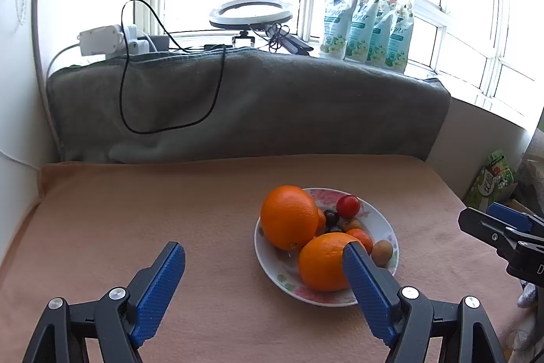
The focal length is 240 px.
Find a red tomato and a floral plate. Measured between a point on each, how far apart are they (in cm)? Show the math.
Red tomato: pixel (349, 205), depth ~ 29.9 cm
Floral plate: pixel (280, 264), depth ~ 25.3 cm
Offset in the image plane ~ 11.2 cm
Depth offset = 29.9 - 25.3 = 4.6 cm
Straight-line distance = sqrt(offset in the image plane**2 + depth offset**2) = sqrt(11.2**2 + 4.6**2) = 12.1 cm
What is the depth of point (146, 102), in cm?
32.3
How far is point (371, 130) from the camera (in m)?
0.429
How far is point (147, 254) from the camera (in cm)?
26.2
